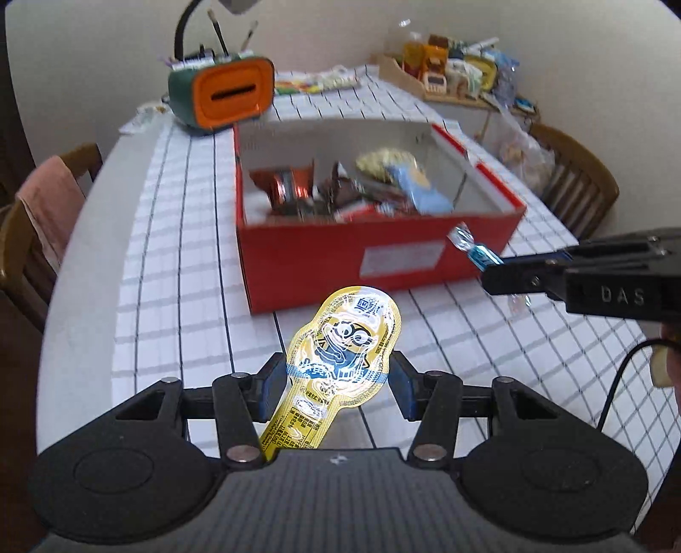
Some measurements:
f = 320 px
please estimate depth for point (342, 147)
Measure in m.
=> Point (342, 147) sits about 0.405 meters away.
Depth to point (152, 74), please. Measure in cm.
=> The depth is 69.9 centimeters.
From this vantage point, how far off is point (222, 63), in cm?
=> It's about 45.7 centimeters away.
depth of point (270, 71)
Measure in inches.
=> I'd estimate 21.0 inches.
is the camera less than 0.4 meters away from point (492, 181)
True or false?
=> True
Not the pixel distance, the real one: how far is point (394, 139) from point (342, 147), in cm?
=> It's about 7.6 centimeters.
